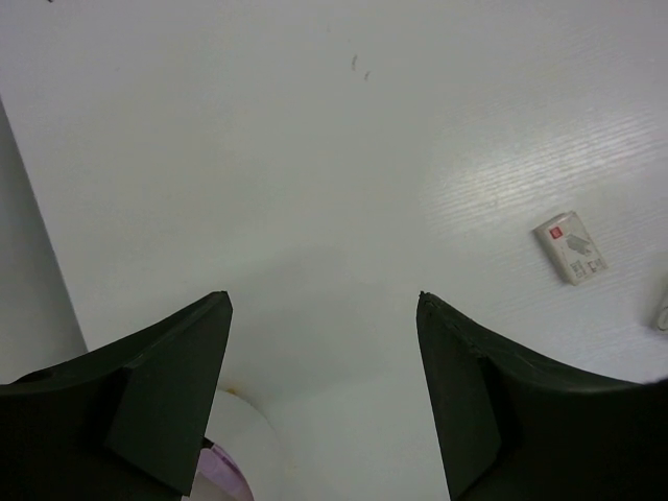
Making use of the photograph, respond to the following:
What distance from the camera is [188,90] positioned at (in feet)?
1.273

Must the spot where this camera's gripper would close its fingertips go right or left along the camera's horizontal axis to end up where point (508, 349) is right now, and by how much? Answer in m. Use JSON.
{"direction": "right", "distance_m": 0.045}

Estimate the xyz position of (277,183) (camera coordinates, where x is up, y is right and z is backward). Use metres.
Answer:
(0.063, -0.056, -0.378)

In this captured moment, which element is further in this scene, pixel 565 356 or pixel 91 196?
pixel 91 196

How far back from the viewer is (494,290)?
13.95 inches

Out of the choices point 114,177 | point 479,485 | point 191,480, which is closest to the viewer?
point 479,485

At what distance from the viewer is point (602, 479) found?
5.1cm

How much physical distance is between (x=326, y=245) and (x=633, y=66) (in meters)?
0.296

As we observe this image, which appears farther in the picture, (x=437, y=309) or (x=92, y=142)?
(x=92, y=142)

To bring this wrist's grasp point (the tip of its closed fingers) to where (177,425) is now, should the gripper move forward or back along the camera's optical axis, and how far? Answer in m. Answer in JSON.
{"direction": "back", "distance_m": 0.045}

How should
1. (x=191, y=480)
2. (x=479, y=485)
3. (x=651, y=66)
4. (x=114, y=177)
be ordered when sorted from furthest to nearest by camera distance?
(x=114, y=177), (x=651, y=66), (x=191, y=480), (x=479, y=485)

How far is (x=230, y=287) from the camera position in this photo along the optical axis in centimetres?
38.8

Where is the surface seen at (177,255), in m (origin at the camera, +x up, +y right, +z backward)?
(-0.004, -0.155, -0.395)

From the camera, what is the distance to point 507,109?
34.8 cm

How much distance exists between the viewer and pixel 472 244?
0.356 m

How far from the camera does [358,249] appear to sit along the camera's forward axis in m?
0.370

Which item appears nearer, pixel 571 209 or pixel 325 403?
pixel 571 209

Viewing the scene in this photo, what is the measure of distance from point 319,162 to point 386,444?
0.264 m

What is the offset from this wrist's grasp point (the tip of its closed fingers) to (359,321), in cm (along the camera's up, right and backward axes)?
(-4.6, 2.6, -22.3)

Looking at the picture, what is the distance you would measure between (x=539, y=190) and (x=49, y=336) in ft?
1.722

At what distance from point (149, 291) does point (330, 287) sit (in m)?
0.180

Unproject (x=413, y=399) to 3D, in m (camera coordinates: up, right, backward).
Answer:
(-0.133, 0.068, -0.367)

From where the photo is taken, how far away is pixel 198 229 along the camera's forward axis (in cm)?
39.1

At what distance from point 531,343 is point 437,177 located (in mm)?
165

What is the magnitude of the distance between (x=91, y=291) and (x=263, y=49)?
292mm

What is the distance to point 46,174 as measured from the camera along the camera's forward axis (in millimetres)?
413

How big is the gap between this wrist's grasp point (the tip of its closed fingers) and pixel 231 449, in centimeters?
22.9
